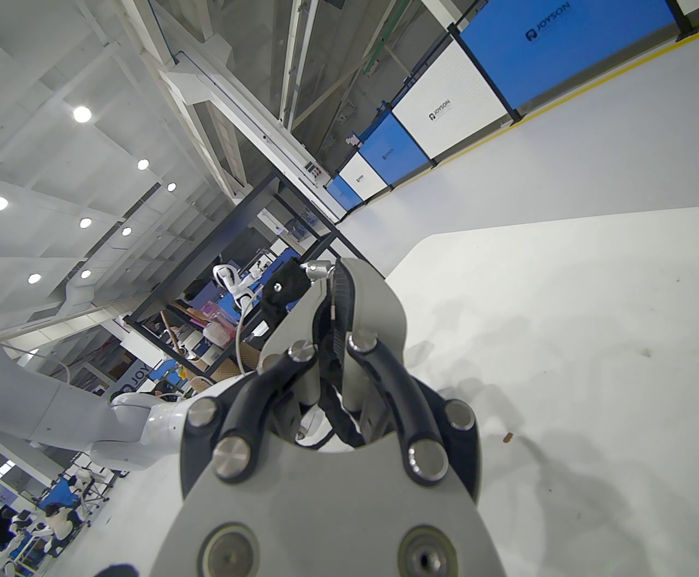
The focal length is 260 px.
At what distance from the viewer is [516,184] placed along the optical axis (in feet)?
6.978

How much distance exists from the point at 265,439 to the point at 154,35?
4.449 metres

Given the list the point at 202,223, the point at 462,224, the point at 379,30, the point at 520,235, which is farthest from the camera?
the point at 202,223

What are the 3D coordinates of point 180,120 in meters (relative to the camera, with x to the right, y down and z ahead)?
(-2.930, -2.902, 4.579)

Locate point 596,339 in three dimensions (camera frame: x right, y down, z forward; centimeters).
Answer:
(24.7, 5.9, 23.2)

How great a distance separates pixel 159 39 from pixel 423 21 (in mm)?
3781

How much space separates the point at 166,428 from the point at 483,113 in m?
4.514

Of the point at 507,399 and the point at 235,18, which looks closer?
the point at 507,399

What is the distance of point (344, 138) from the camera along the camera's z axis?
6.272m

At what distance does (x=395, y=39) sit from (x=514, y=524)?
611.1 centimetres

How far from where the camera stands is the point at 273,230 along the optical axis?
5780 millimetres

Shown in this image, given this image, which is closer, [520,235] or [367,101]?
[520,235]

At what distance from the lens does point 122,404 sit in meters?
0.379

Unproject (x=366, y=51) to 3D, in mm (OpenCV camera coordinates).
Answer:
(505, -4444, 4835)

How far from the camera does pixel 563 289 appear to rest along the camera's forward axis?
0.977ft

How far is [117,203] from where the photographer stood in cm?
476.0

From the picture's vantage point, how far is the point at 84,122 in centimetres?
318.4

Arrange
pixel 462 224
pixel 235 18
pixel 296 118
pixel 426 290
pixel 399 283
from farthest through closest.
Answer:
pixel 296 118 > pixel 235 18 > pixel 462 224 > pixel 399 283 > pixel 426 290

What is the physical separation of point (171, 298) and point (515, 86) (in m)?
4.105

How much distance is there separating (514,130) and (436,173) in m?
1.335

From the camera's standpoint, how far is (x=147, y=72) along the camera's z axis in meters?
3.384

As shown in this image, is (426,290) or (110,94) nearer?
(426,290)

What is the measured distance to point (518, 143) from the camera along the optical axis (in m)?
2.702
